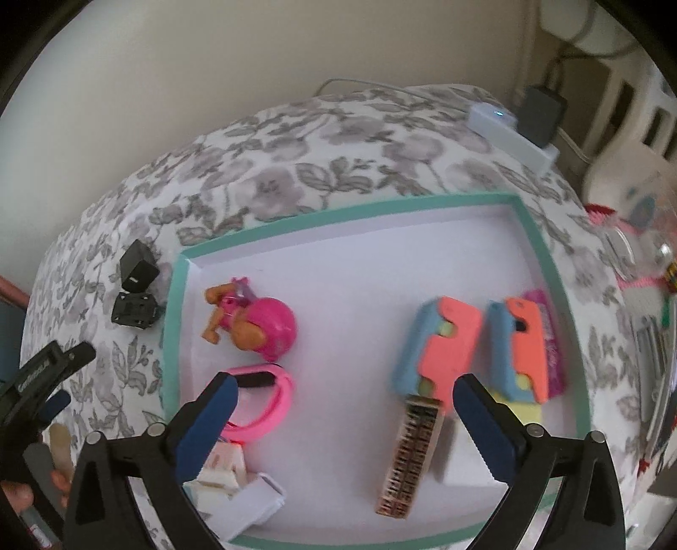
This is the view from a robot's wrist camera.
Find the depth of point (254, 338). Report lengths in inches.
6 in.
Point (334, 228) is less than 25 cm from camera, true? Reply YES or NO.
YES
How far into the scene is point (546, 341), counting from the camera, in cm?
Roughly 14 cm from the viewpoint.
